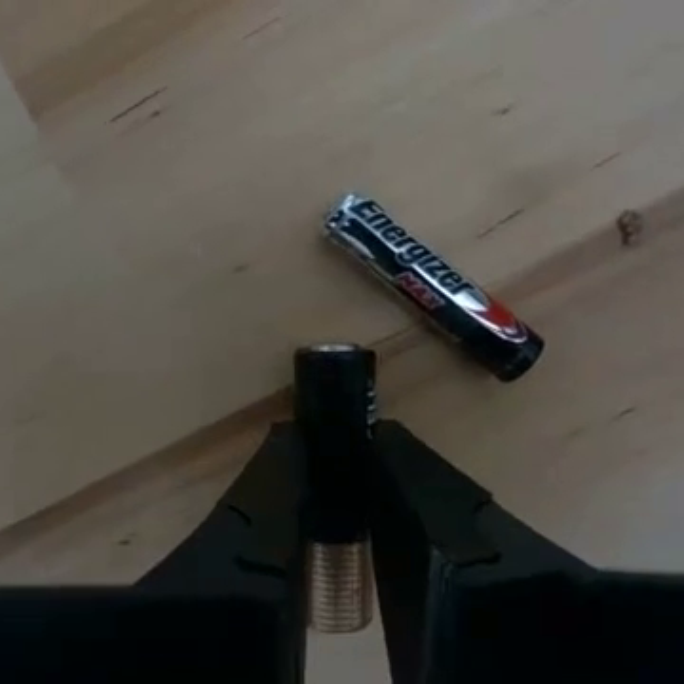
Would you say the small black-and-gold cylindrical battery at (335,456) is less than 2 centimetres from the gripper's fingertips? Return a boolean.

True

